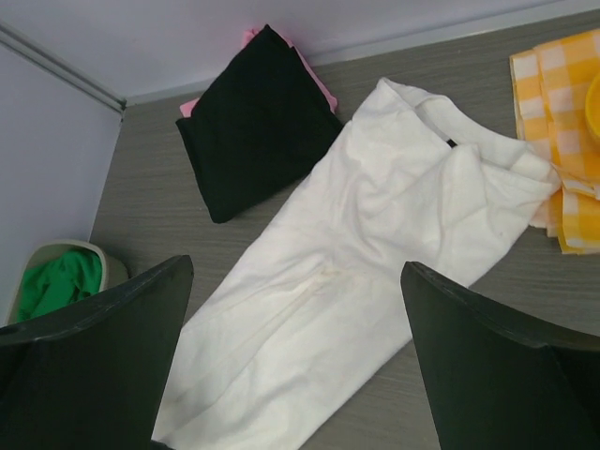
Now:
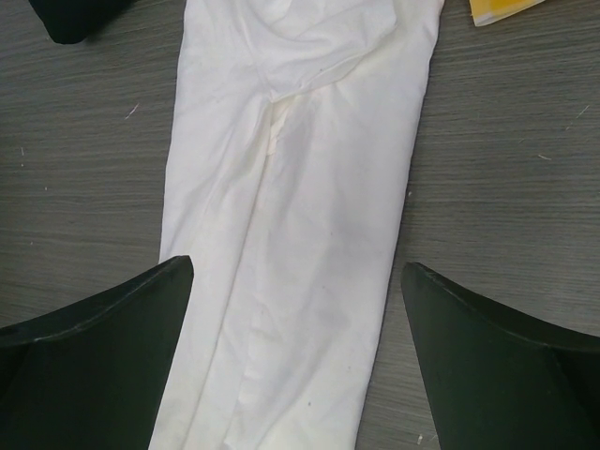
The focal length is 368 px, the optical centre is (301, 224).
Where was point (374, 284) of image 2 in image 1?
out of view
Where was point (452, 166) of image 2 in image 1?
hidden
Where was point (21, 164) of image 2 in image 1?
hidden
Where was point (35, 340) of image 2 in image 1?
on the gripper
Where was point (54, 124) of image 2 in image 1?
[195, 276]
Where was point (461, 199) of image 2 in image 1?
hidden
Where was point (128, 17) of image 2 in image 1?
[268, 205]
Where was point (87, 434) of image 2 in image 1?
on the gripper
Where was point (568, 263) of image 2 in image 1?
out of view
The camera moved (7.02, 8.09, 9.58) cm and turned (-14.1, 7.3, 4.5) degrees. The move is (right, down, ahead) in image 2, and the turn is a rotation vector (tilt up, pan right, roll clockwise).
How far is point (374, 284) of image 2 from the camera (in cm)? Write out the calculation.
Match in image 1: out of view, so can't triangulate
Depth ≈ 29.5 cm
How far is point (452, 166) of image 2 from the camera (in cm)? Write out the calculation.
Match in image 1: hidden, so can't triangulate
Depth ≈ 28.0 cm
